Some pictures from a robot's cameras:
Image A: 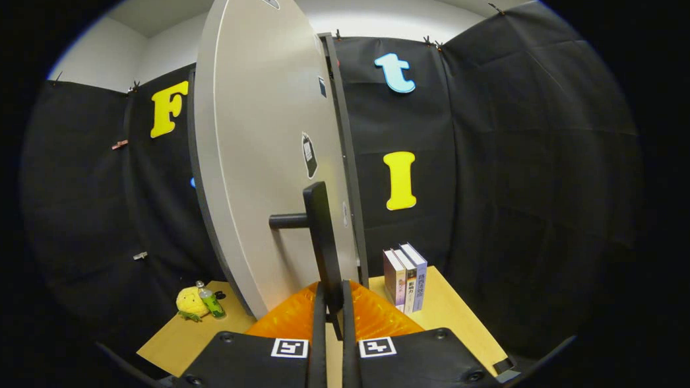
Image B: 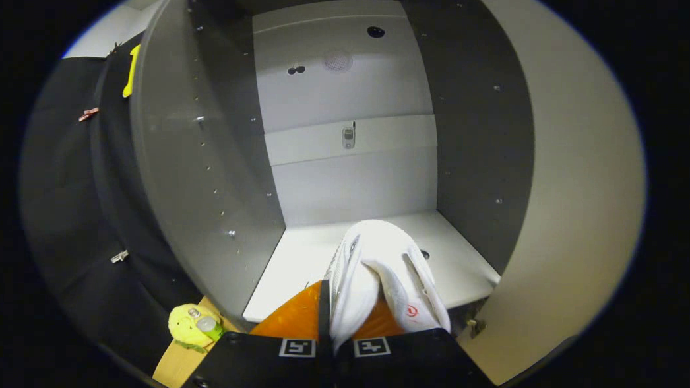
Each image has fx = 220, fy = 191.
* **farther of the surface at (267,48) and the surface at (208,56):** the surface at (267,48)
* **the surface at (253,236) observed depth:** 291mm
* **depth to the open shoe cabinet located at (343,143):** 404mm
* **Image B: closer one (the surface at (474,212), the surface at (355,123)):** the surface at (474,212)
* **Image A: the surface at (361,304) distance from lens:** 103mm
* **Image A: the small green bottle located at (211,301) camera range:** 557mm
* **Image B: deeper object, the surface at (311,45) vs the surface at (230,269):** the surface at (311,45)
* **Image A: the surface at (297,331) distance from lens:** 77mm
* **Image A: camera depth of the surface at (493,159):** 687mm
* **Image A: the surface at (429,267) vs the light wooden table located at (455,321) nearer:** the light wooden table located at (455,321)
